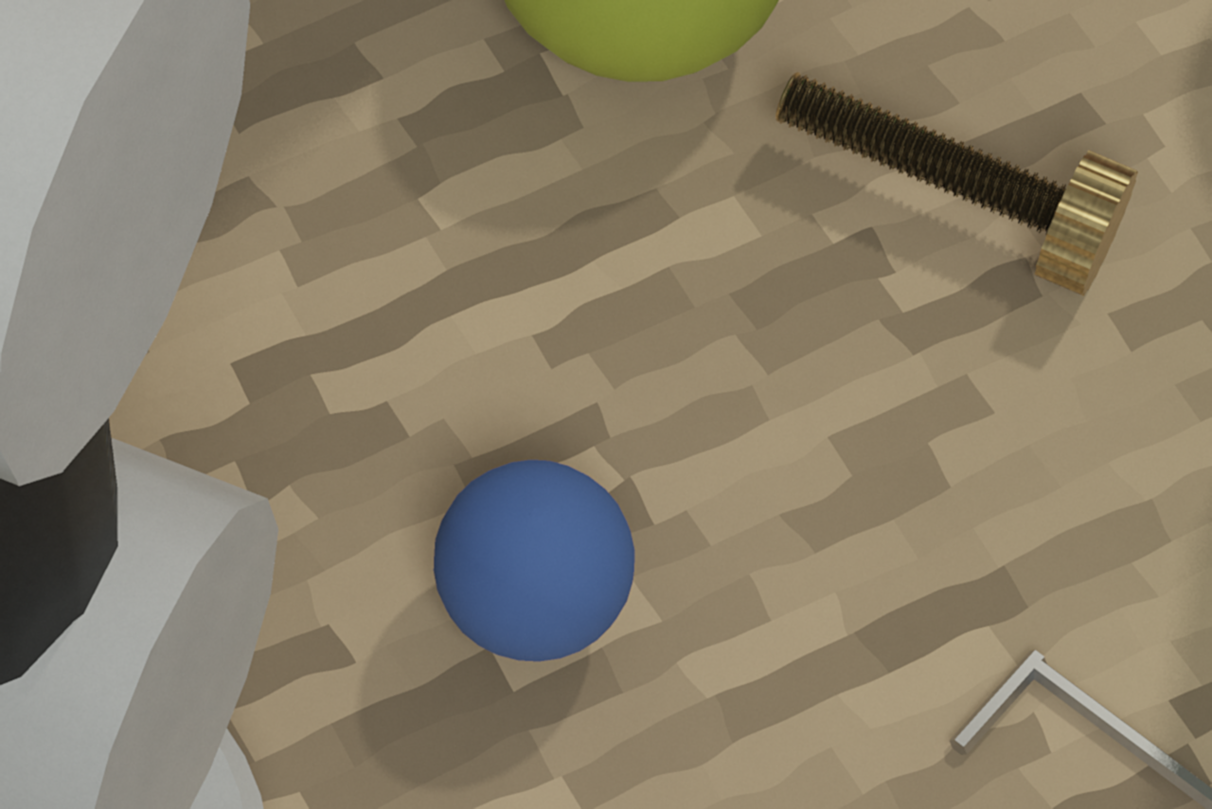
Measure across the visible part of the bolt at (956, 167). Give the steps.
True size: about 7.7 cm
Opposite edges: (782, 93), (1115, 235)
Size in pixels = sqrt((1115 - 782)^2 + (235 - 93)^2) = 362 px
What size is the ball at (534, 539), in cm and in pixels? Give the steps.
True size: about 3.9 cm
Opposite edges: (528, 661), (539, 460)
Size in pixels = sqrt((539 - 528)^2 + (661 - 460)^2) = 201 px
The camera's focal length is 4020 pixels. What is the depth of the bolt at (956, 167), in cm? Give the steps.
Depth = focal length * true size / size in pixels = 4020 * 7.7 / 362 = 85.5 cm
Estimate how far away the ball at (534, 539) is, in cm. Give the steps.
Depth = focal length * true size / size in pixels = 4020 * 3.9 / 201 = 78.0 cm
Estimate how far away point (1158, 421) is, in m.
0.840
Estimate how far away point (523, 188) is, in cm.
86.1
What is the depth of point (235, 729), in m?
0.793
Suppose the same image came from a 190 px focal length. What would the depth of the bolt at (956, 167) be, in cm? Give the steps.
Depth = focal length * true size / size in pixels = 190 * 7.7 / 362 = 4.0 cm
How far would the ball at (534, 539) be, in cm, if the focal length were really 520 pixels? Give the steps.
Depth = focal length * true size / size in pixels = 520 * 3.9 / 201 = 10.1 cm
